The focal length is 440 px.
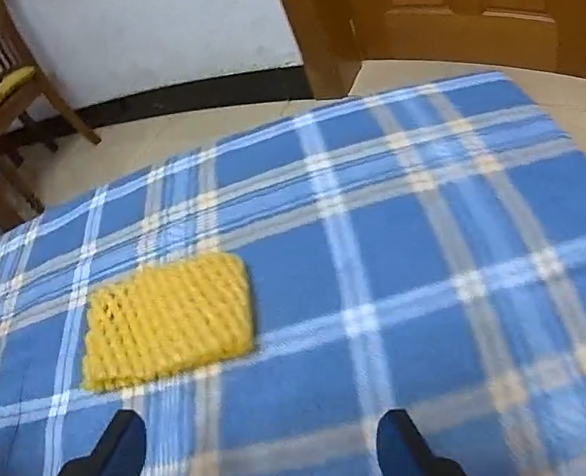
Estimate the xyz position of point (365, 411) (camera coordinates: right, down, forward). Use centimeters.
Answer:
(2.6, 6.0, 14.5)

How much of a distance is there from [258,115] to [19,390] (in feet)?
4.295

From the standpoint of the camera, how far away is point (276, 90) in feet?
4.576

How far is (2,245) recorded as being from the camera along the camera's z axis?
0.302 metres

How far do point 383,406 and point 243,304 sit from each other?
7.1 centimetres

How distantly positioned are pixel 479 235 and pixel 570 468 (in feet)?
0.344

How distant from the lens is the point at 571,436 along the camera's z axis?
4.55 inches

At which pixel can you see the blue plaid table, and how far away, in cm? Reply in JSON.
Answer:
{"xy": [508, 238], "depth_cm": 17.8}

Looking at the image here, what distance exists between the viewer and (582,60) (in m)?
1.077

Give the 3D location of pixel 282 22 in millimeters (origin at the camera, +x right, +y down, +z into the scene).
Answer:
(-19, -637, 1189)

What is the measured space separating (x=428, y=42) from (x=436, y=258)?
1.340 metres

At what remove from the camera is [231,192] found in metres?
0.250

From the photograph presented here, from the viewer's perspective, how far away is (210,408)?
16.3cm

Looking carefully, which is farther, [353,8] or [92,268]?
[353,8]

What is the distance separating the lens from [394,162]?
0.230 metres

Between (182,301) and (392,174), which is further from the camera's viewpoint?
(392,174)

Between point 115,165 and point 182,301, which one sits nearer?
point 182,301

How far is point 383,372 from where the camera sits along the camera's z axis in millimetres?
154

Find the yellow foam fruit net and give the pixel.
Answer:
[167, 320]
